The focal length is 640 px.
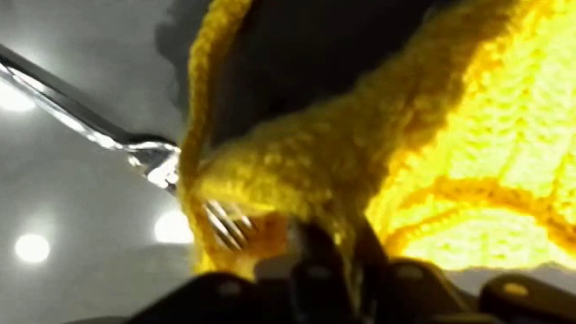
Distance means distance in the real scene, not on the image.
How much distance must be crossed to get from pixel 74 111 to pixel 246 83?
0.078 meters

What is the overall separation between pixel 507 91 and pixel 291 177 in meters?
0.075

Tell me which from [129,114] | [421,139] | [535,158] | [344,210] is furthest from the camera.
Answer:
[129,114]

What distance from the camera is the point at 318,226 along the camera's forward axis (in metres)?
0.155

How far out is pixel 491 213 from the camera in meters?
0.209

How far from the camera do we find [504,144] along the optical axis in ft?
0.671

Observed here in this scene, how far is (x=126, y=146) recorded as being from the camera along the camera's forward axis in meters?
0.282

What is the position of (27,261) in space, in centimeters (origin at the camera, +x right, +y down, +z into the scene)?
(-14.1, 5.4, 33.2)

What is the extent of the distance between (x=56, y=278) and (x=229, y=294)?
0.838 ft

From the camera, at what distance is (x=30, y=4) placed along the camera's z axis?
242mm

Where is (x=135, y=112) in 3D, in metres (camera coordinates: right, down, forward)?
(-0.066, -0.021, 0.272)

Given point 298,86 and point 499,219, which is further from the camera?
point 298,86

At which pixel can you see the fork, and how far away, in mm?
[40, 92], 266 mm

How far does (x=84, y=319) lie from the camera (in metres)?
0.363

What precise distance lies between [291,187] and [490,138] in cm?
7.4

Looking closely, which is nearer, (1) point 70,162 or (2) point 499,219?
(2) point 499,219

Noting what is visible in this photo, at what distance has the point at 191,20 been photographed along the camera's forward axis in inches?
9.65

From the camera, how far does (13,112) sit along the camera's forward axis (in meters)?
0.272
